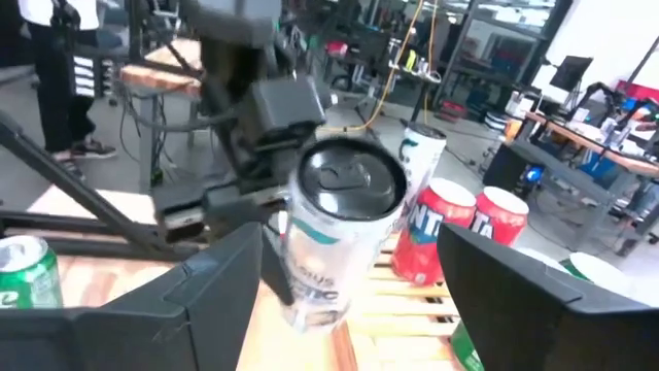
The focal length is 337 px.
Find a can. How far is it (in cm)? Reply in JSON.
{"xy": [335, 221], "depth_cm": 15.0}
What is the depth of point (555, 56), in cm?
388.3
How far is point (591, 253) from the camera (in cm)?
279.1
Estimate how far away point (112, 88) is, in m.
1.485
